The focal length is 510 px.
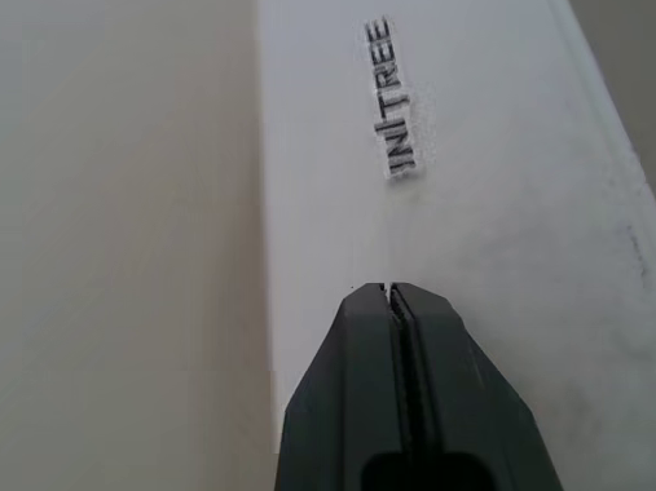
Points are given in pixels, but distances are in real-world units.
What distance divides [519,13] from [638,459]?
0.090 m

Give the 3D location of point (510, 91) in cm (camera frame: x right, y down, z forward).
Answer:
(3.7, -3.1, 10.2)

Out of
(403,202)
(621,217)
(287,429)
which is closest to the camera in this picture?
(287,429)

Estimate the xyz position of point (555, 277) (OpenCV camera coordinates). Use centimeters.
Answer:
(3.9, 0.5, 8.5)

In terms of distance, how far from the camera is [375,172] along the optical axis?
0.114 metres

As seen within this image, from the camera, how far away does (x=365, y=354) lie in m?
0.067

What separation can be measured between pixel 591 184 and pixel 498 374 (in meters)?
0.044

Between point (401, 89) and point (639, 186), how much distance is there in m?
0.053

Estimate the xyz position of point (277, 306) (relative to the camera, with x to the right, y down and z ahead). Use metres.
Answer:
(-0.013, 0.016, 0.132)

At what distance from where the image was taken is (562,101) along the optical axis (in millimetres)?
98

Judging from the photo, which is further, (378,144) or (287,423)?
(378,144)

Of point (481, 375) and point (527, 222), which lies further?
point (527, 222)

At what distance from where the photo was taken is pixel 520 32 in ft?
0.350

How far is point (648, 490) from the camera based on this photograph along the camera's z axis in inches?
2.73

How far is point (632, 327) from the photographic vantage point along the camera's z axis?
77 mm

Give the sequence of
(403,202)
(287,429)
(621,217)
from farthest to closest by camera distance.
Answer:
(403,202)
(621,217)
(287,429)

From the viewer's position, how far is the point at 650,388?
7.3 cm

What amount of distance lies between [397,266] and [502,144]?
1.25 inches

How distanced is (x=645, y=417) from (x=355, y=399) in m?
0.046

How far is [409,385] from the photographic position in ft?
0.221

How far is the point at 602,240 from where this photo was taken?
84 millimetres

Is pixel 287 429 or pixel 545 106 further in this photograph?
pixel 545 106

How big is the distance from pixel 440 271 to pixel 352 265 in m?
0.023
